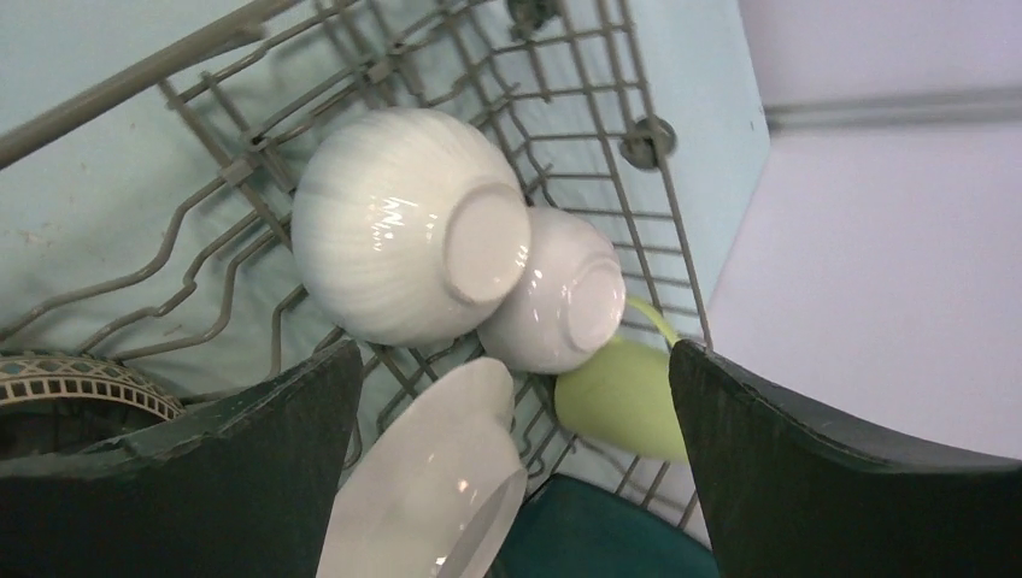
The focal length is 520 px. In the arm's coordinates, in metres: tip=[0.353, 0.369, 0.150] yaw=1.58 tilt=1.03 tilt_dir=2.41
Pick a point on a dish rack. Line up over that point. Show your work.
Dish rack: pixel (523, 65)
Where the gripper would land: (322, 298)
Error right in the image ≈ 0.154 m
Error up in the image ≈ 0.120 m
Image right, in the arm's axes = (cos(yaw), sin(yaw)) = (cos(1.58), sin(1.58)) = (-0.009, 1.000)
Image up, in the arm's axes = (-sin(yaw), cos(yaw)) = (-1.000, -0.009)
Move = error right · image right + error up · image up = 0.154 · (-0.009, 1.000) + 0.120 · (-1.000, -0.009) = (-0.121, 0.153) m
Target = tip + move = (0.353, 0.369) + (-0.121, 0.153) = (0.232, 0.522) m
Length of the move = √((-0.121)² + 0.153²) = 0.195 m
Already lined up (within 0.02 m)? 0.195 ≥ 0.02, so no
